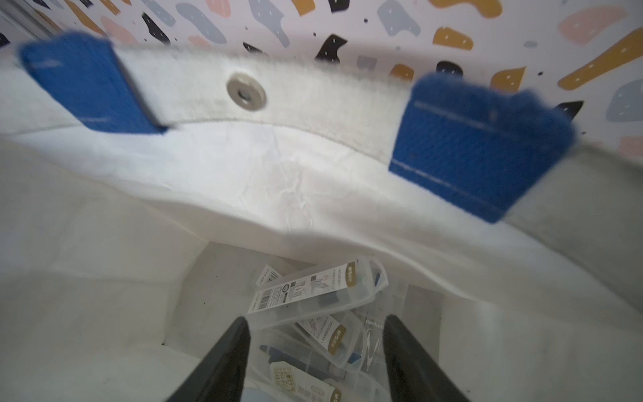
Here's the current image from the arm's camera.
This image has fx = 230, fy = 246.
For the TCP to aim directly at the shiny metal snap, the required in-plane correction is 2.7 cm left and 8.3 cm up.
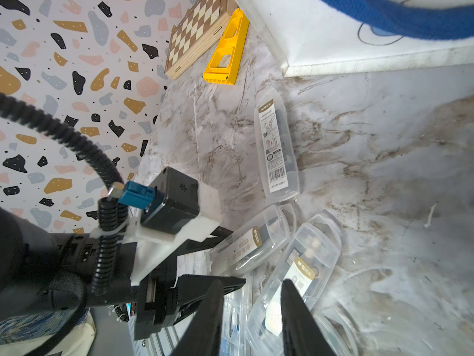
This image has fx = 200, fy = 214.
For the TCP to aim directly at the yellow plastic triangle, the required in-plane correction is 6.5 cm left and 8.0 cm up.
